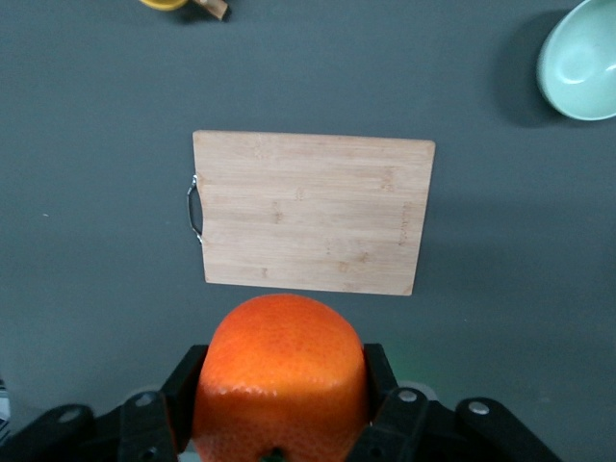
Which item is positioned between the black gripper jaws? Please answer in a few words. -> An orange
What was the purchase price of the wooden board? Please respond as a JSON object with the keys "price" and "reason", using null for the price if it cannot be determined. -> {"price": null, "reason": "The purchase price cannot be determined from the photo."}
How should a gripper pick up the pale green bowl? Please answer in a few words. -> Gently, by its rim
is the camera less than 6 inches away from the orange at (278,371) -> yes
